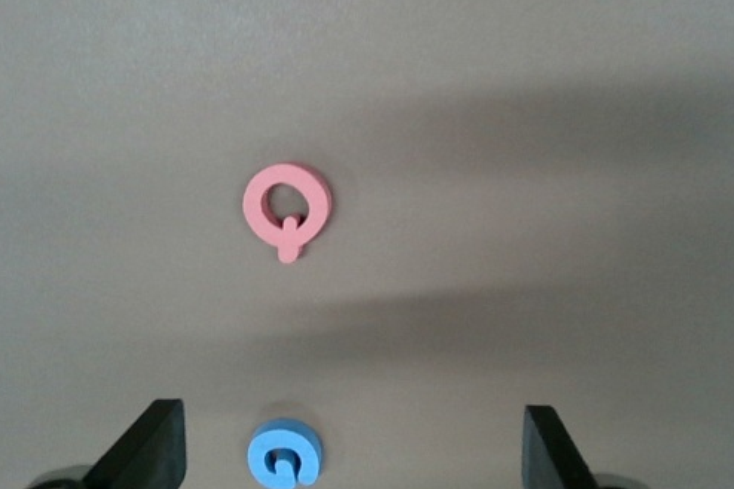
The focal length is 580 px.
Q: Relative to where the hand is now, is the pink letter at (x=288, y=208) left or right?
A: It's left for the pink letter at (x=288, y=208).
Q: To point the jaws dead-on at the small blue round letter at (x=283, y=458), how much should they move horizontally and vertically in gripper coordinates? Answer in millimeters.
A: The gripper should go 37 mm to the left and 52 mm down.
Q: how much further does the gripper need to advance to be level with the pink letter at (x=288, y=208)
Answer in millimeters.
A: The pink letter at (x=288, y=208): 68 mm.
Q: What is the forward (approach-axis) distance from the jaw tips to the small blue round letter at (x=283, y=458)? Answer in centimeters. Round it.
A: 8 cm more.
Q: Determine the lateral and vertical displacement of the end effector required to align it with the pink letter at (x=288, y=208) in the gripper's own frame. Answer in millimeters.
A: The alignment correction needed for the pink letter at (x=288, y=208) in the gripper's frame is 30 mm to the left and 59 mm up.
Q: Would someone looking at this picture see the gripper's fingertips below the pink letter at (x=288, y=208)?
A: Yes.
